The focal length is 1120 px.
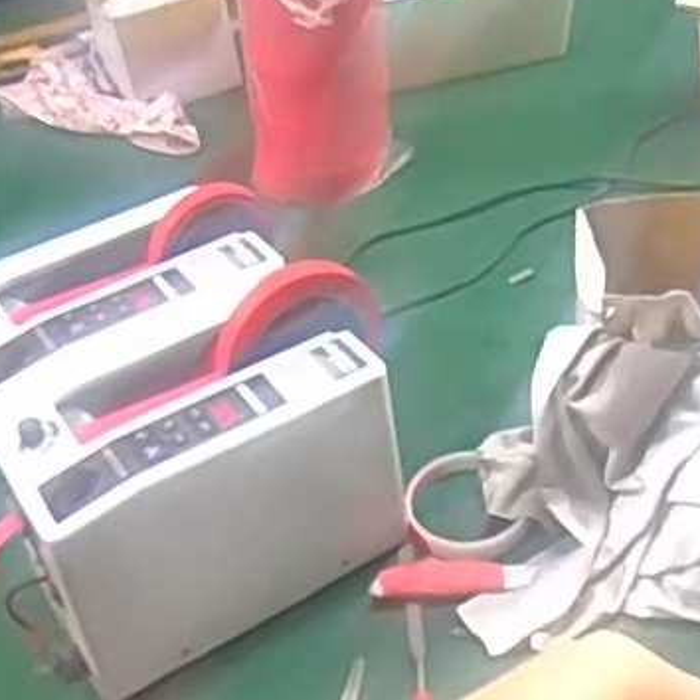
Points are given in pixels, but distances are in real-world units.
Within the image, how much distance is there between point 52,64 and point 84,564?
2.663ft

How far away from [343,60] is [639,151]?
31.8cm

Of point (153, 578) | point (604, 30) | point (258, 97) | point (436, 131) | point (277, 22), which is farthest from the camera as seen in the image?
point (604, 30)

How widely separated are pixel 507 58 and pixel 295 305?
0.641 metres

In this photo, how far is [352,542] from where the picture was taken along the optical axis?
70.4 centimetres

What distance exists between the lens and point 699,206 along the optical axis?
0.769 metres

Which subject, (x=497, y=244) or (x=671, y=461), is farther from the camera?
(x=497, y=244)

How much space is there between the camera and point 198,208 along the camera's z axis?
79.1cm

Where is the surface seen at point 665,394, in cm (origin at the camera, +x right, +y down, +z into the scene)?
(18.9, 2.7, 66.4)

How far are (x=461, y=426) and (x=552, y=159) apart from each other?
41.2 cm

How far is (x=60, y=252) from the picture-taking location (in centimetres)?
80.4

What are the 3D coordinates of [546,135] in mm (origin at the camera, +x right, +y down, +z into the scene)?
(208, -226, 1166)

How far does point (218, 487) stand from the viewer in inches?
24.88

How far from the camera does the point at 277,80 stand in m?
0.976

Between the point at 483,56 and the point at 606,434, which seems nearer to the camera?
the point at 606,434

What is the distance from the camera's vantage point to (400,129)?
1157 mm

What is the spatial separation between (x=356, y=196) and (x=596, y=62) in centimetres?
38.6

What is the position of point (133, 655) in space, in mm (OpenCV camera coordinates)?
(-123, 174, 649)

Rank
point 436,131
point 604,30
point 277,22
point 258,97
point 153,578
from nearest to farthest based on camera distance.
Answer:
point 153,578 < point 277,22 < point 258,97 < point 436,131 < point 604,30

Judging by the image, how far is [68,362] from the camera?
68.5 cm

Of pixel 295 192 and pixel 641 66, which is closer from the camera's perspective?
pixel 295 192

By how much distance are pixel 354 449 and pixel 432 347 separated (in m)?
0.231

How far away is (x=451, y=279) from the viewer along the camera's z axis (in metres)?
0.930
